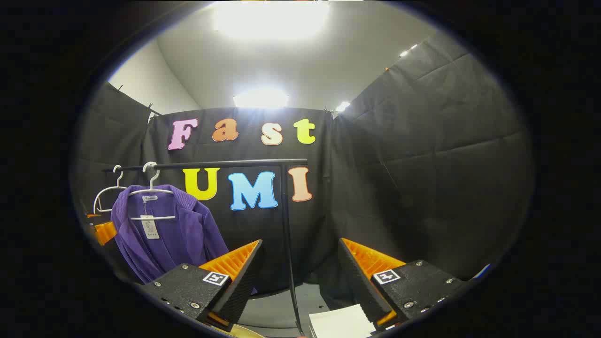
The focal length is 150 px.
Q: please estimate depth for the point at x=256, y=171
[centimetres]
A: ~111.8 centimetres.
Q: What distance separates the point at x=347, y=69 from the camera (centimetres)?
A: ~191.1 centimetres.
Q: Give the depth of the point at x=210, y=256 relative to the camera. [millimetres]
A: ~378 millimetres.
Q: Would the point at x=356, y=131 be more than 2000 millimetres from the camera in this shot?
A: No.
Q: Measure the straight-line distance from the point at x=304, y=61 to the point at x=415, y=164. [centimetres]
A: ~240.1 centimetres.
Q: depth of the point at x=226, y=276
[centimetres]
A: ~6.8 centimetres.
